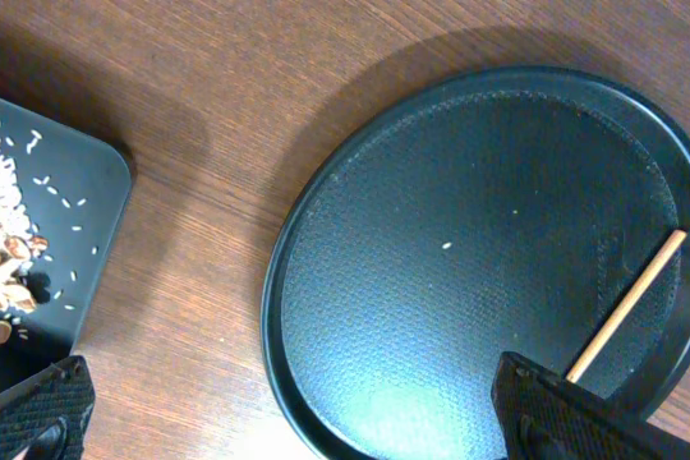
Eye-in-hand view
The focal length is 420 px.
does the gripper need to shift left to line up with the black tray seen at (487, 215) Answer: no
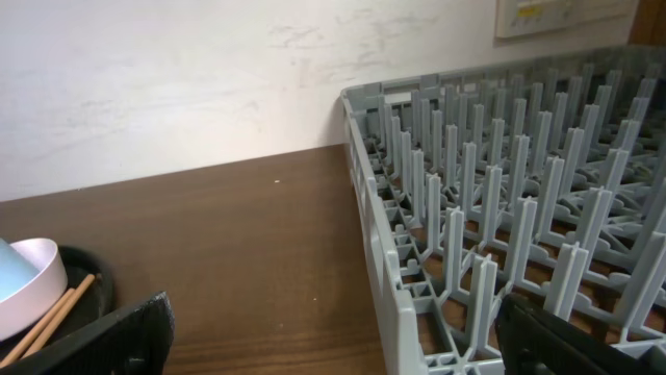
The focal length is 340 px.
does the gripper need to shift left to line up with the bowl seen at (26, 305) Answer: yes
